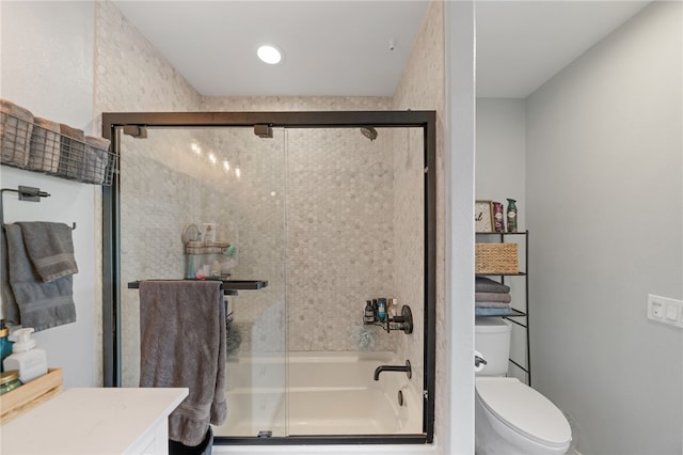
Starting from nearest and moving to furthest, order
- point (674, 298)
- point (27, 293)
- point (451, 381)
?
point (27, 293) → point (451, 381) → point (674, 298)

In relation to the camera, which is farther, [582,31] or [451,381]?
[582,31]

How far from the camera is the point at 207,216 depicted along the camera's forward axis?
5.06ft

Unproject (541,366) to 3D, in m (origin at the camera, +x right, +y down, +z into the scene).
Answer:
(1.53, 1.06, 2.22)

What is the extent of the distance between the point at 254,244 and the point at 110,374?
84 cm

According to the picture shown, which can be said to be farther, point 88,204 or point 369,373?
point 369,373

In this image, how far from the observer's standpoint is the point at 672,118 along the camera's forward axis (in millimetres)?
1380

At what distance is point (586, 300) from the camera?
1.83 m

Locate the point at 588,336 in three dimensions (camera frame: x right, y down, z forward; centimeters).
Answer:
(154, 68, 182)

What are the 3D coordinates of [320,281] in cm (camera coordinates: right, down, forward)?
(-16, 42, 225)

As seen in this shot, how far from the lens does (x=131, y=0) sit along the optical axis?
1385mm

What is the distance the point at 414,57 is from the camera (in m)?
1.71

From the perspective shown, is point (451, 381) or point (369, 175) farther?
point (369, 175)

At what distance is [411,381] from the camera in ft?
5.38

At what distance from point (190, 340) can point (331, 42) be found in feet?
5.64

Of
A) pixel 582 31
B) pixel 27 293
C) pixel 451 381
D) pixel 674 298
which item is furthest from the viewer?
pixel 582 31

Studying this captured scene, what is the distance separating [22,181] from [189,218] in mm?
653

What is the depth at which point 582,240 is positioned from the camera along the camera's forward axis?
6.13 feet

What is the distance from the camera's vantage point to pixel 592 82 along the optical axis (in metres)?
1.79

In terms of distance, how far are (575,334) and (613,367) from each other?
27 centimetres

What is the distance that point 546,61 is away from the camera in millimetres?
1912

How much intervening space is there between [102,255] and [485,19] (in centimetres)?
219

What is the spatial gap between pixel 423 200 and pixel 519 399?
131 cm
